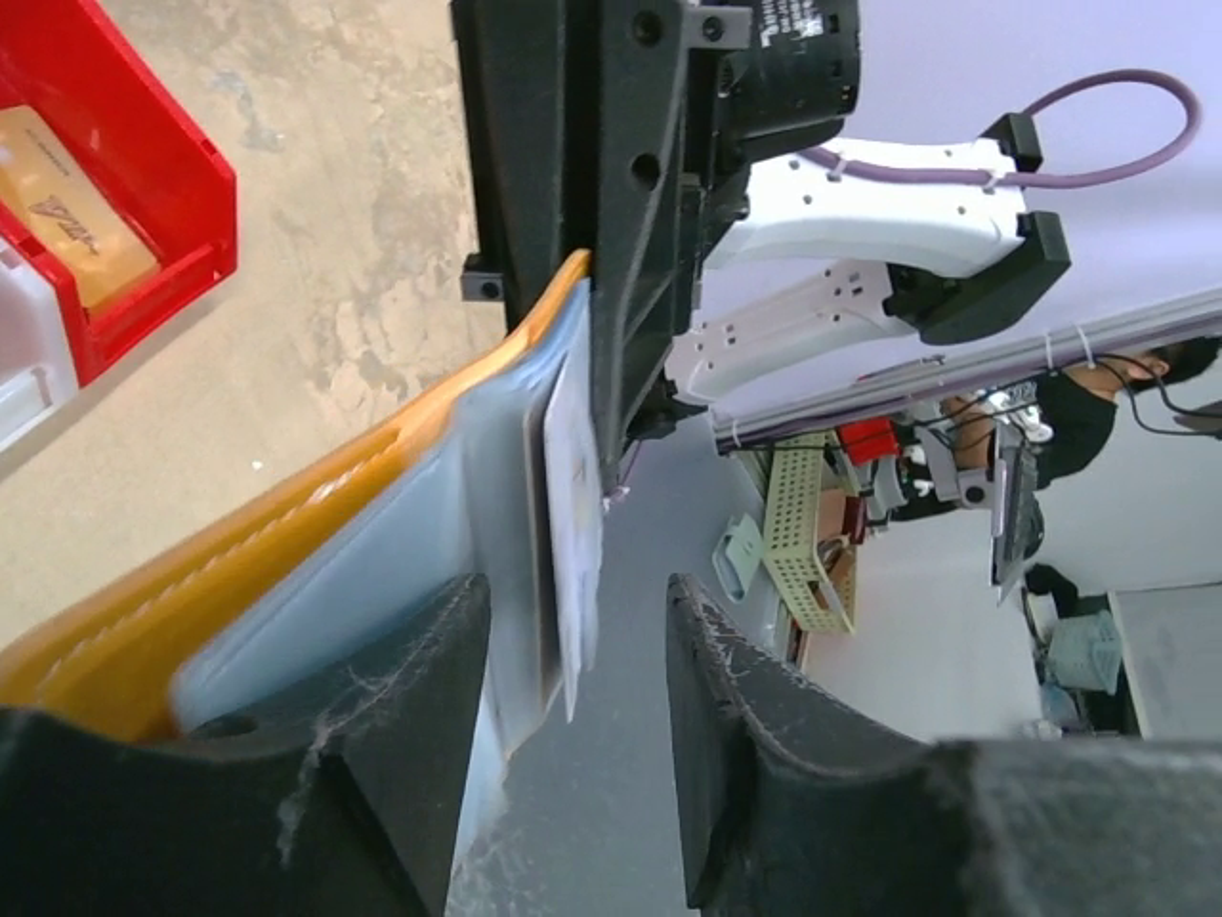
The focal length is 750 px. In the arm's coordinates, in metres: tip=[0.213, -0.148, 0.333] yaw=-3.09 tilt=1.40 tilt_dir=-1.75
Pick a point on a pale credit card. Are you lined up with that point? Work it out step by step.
Pale credit card: pixel (571, 469)
Spot straight below the gripper: (559, 594)
Offset right in the picture: about -0.005 m
Offset up in the picture: about 0.025 m
Picture right, in the arm's axes = (cos(yaw), sin(yaw)) = (cos(-3.09), sin(-3.09)) = (-0.999, -0.052)
Picture up, in the arm's axes = (-sin(yaw), cos(yaw)) = (0.052, -0.999)
Move = offset right * picture right + offset up * picture up = -0.005 * (-0.999, -0.052) + 0.025 * (0.052, -0.999) = (0.006, -0.025) m
New position = tip + move = (0.213, -0.148) + (0.006, -0.025) = (0.219, -0.173) m
Length of the move = sqrt(0.006^2 + (-0.025)^2) = 0.026 m
Lined up (within 0.02 m)? 0.026 >= 0.02, so no
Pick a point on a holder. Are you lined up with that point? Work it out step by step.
Holder: pixel (287, 554)
Spot straight below the gripper: (559, 594)
Offset right in the picture: about -0.064 m
Offset up in the picture: about -0.011 m, ignoring height (the point only appears above the landing spot because of the viewpoint)
Picture right, in the arm's axes = (cos(yaw), sin(yaw)) = (cos(-3.09), sin(-3.09)) = (-0.999, -0.052)
Picture up, in the arm's axes = (-sin(yaw), cos(yaw)) = (0.052, -0.999)
Move = offset right * picture right + offset up * picture up = -0.064 * (-0.999, -0.052) + (-0.011) * (0.052, -0.999) = (0.063, 0.014) m
New position = tip + move = (0.213, -0.148) + (0.063, 0.014) = (0.276, -0.134) m
Length of the move = sqrt(0.063^2 + 0.014^2) = 0.065 m
Lined up (within 0.02 m)? 0.065 >= 0.02, so no
